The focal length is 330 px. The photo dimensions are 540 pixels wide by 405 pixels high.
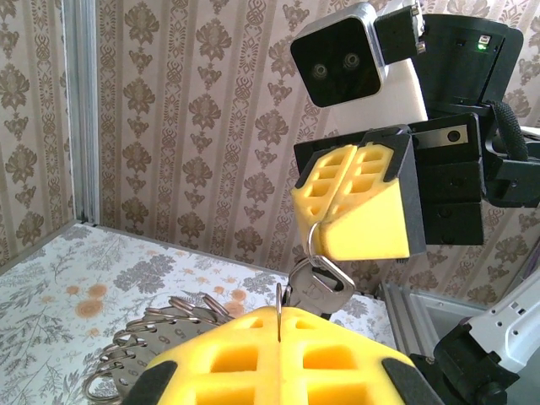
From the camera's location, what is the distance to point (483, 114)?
0.762ft

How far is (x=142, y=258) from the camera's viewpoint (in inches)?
26.43

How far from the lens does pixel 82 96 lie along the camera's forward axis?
0.670 m

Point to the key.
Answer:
[322,285]

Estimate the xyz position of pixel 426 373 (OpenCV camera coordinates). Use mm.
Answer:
(231, 256, 489)

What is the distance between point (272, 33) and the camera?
0.597 m

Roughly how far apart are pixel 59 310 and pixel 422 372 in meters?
0.575

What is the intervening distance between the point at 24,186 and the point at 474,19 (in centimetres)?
72.0

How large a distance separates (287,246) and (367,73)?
2.067 ft

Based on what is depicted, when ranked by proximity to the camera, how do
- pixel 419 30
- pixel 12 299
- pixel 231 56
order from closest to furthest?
pixel 419 30 → pixel 12 299 → pixel 231 56

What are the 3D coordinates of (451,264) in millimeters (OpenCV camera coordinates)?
(405, 139, 739)

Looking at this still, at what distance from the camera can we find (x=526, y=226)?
26.94 inches

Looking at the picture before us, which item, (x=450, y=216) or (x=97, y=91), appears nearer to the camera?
(x=450, y=216)

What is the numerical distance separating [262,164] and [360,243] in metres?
0.583

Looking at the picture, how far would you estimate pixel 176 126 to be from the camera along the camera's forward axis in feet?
2.265

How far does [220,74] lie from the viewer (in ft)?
2.093

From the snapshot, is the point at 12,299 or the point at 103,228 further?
the point at 103,228

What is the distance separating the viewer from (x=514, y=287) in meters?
0.745
